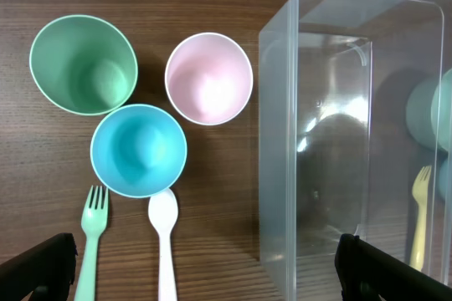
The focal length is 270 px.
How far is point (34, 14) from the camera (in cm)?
26.9
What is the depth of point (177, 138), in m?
0.243
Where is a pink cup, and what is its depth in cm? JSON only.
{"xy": [209, 73], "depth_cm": 30.2}
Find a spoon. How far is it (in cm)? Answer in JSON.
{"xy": [162, 201], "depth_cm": 30.5}
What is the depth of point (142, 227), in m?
0.308
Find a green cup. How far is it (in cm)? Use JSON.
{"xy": [83, 58], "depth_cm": 26.3}
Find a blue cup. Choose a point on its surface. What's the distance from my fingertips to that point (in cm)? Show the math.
Where the fingertips would meet: at (204, 247), depth ≈ 9.5 cm
Blue cup: at (138, 141), depth ≈ 29.5 cm
Forward = object depth - fingertip depth = 29.5 - 9.5 = 20.0 cm
Right of the fingertips ≈ -7.4 cm
Down from the fingertips ≈ -4.4 cm
Distance = √(forward² + right² + down²) = √(20.0² + (-7.4)² + (-4.4)²) = 21.8 cm
